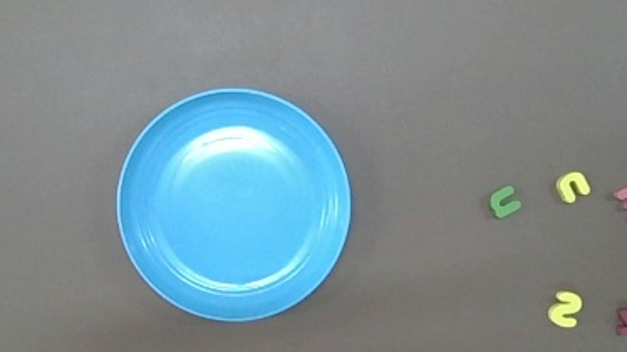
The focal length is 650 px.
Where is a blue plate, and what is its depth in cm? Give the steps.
Position in the image: (233, 196)
Edge pixels: (118, 205), (349, 205)
Apparent size = 349 − 118 = 231 px
True size ≈ 19.6 cm
Distance from the camera = focal length × true size ÷ apparent size = 650 × 19.6 ÷ 231 = 55.2 cm
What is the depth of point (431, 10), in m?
0.557
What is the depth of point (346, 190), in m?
0.547
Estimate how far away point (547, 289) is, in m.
0.584
